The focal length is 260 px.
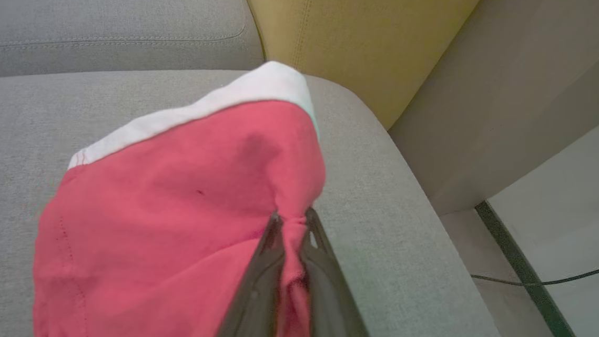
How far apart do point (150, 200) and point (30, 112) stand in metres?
0.189

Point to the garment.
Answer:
(173, 205)

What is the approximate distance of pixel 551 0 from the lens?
363mm

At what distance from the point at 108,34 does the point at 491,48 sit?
1.893 feet

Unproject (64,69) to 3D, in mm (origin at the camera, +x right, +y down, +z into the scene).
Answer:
(-324, -138, 349)

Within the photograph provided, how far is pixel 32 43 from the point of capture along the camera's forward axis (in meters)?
0.327

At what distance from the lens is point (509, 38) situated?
414 millimetres

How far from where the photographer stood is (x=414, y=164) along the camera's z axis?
0.609 metres

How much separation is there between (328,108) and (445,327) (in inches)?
9.17

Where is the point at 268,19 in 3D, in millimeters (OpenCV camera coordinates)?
(-51, -247, 453)

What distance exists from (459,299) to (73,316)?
244 mm

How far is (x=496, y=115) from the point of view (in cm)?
44.8

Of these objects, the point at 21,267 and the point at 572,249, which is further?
the point at 572,249

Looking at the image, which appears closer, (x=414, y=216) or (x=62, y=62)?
(x=414, y=216)

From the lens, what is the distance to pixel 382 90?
500 mm

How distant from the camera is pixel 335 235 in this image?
19.7 centimetres

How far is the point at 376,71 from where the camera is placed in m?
0.461

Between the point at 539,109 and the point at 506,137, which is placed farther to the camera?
the point at 506,137
